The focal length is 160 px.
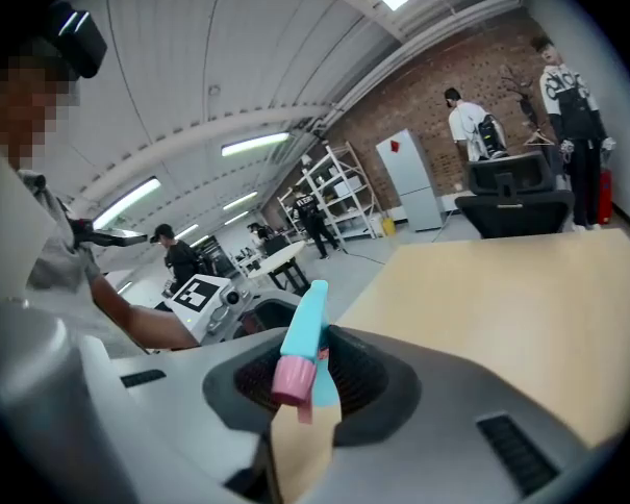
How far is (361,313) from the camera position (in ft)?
1.604

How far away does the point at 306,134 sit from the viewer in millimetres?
2942

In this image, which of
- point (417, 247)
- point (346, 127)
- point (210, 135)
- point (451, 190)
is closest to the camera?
point (417, 247)

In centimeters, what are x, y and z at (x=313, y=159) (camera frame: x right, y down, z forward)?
(-2.6, -234.6, 368.1)

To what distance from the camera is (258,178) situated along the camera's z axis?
14.513 feet

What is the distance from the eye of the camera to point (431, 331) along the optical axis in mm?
311

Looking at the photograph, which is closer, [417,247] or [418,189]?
[417,247]

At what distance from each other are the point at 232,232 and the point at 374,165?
4974mm

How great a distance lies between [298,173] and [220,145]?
2.470 metres

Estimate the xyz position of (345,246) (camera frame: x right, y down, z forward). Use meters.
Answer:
(0.690, -0.129, 3.568)

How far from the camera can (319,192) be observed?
347.9cm

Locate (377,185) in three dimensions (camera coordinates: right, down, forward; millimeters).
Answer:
(1277, -1351, 2967)

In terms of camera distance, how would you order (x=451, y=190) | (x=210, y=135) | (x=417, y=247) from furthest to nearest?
(x=451, y=190) > (x=210, y=135) > (x=417, y=247)

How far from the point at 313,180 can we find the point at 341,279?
2450 millimetres

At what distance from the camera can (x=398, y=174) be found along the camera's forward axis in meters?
2.051

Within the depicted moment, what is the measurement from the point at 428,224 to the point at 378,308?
7.791 feet

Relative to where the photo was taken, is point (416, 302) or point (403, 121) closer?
point (416, 302)

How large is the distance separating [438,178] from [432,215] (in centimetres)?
69.5

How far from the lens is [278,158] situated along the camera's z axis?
141.91 inches

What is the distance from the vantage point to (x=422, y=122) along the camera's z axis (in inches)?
67.90

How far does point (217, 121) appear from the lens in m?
1.561

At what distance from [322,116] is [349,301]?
332.7cm

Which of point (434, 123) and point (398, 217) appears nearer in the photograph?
point (434, 123)
